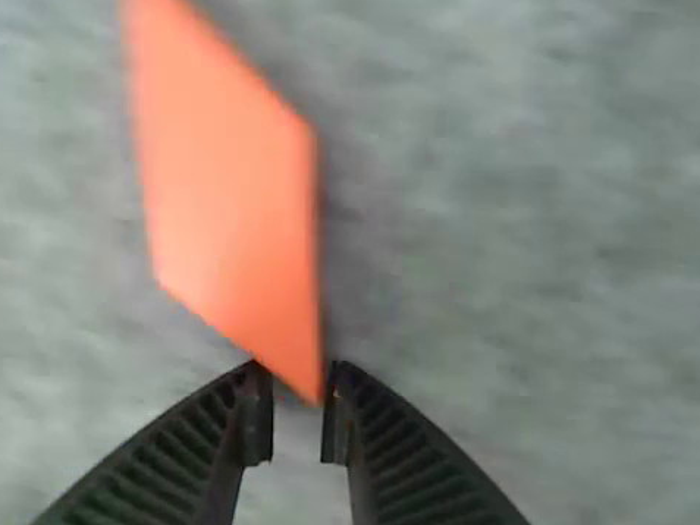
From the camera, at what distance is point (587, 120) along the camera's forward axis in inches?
4.41

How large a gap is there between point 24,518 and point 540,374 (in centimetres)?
10.3

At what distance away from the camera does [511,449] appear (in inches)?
5.04

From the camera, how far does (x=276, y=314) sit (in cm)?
11.1

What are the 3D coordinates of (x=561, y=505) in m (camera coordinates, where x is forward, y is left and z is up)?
(0.131, -0.042, -0.048)

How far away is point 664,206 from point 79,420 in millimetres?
112

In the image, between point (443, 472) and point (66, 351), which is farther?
point (66, 351)

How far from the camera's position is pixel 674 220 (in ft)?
0.39

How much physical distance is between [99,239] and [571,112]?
83 mm

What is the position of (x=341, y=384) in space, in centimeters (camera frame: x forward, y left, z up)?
(11.3, 0.2, -2.1)

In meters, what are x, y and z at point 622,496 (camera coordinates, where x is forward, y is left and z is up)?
(0.131, -0.053, -0.046)

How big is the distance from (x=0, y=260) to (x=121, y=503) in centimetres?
5.3

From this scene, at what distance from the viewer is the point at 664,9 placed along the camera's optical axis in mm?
108

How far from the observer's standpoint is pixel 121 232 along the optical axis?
0.11m

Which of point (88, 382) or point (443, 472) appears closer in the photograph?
point (443, 472)

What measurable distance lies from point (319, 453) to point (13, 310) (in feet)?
0.20

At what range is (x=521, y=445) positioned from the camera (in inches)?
5.03

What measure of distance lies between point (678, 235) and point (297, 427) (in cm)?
7.6

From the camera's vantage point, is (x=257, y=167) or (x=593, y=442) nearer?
(x=257, y=167)

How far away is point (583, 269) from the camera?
11.9 cm

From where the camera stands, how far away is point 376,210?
11.5cm
